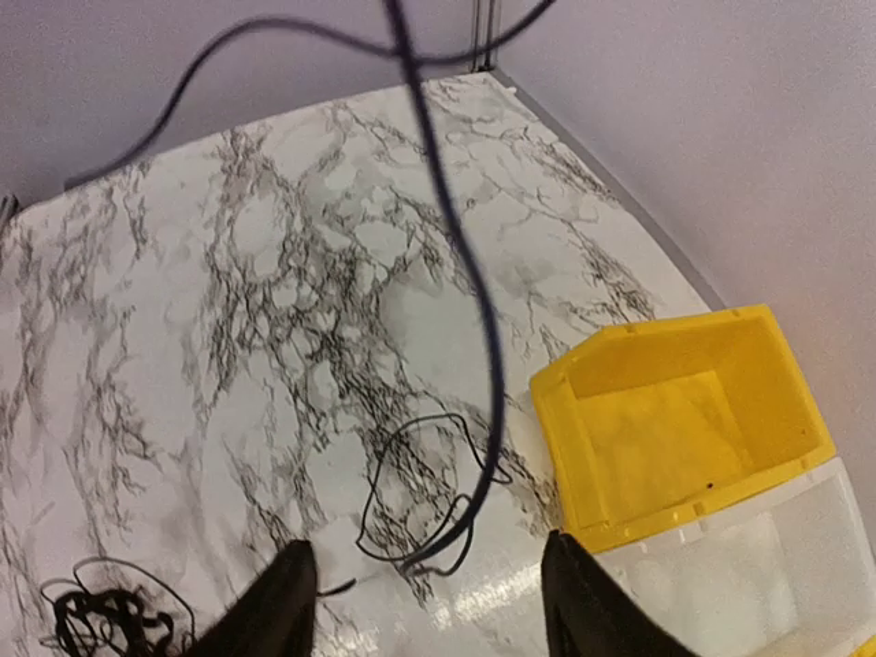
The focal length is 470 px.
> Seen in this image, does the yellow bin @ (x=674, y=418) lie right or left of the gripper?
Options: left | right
right
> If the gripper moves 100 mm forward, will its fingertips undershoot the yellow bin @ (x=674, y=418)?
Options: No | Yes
Yes
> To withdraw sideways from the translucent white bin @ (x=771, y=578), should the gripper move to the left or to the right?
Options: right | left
left
